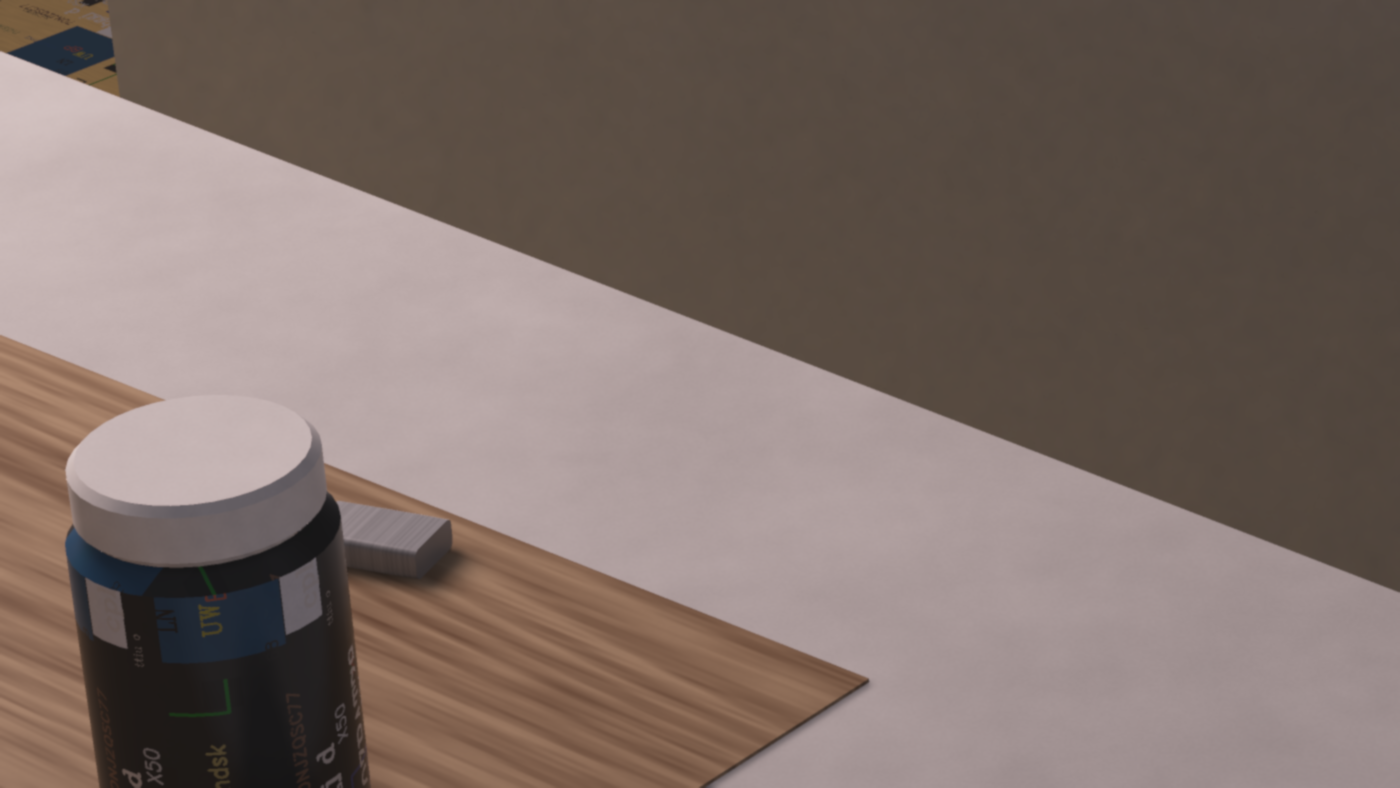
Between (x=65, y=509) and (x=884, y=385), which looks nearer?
(x=65, y=509)

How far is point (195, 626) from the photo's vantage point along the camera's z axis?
37.19 inches

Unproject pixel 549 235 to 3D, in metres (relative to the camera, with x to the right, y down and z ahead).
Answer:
(-0.056, -0.059, 1.648)

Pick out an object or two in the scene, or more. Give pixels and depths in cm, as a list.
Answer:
- jar (213, 600): 94.2 cm

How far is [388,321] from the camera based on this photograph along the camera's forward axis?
1238 millimetres

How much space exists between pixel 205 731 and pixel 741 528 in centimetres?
20.3

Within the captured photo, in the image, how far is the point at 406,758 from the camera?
102.5 cm

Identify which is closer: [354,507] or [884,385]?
[354,507]

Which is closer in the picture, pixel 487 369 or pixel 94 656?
pixel 94 656

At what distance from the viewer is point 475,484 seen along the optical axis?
114.7 centimetres

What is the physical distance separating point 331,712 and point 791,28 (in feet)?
1.912

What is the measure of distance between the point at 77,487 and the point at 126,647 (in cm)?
3.6

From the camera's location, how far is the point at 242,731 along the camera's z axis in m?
0.957

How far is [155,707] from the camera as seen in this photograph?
95.6cm

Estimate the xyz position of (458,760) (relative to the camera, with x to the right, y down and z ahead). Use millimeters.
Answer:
(-56, 85, 1023)

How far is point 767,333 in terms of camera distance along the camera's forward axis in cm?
157.7

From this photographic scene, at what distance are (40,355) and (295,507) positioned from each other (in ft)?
0.983

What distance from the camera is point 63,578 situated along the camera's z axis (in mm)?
1113
